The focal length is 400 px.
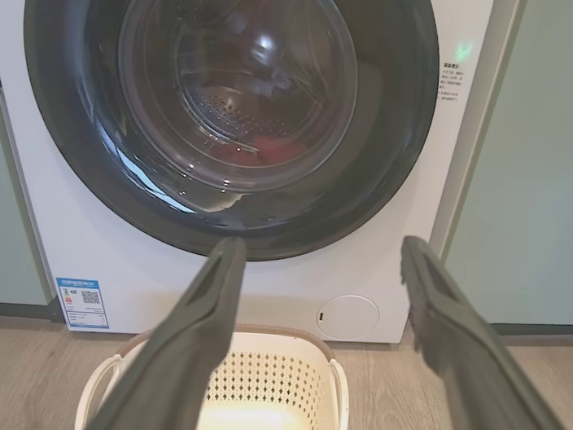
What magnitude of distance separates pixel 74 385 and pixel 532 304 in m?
0.815

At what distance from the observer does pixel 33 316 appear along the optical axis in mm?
784

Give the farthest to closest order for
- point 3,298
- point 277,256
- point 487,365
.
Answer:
point 3,298 > point 277,256 > point 487,365

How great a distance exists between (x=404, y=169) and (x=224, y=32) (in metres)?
0.286

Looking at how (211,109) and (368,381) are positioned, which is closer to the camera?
(211,109)

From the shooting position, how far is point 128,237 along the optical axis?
2.111 feet

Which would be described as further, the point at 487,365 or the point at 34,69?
the point at 34,69

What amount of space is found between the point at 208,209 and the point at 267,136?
0.439 feet

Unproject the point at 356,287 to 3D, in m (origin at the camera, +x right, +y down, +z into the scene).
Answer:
(0.119, 0.125, 0.674)

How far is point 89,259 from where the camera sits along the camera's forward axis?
0.671 metres

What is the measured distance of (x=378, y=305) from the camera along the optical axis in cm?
69.5

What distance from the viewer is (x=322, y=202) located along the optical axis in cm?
55.7

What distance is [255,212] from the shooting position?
0.579m

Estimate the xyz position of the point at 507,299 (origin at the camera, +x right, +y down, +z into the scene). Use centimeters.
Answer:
(40.4, 15.6, 69.1)

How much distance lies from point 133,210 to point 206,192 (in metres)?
0.100

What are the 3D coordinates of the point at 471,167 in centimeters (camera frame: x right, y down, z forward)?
(27.2, -7.0, 55.8)

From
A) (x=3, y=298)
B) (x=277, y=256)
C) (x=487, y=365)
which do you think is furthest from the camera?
(x=3, y=298)

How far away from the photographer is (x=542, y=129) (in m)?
0.523

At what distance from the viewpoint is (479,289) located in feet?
2.225

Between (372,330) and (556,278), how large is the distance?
0.347 m

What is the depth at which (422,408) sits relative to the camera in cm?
65.6

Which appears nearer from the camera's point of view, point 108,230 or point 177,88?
point 177,88

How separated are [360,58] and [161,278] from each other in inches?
18.26
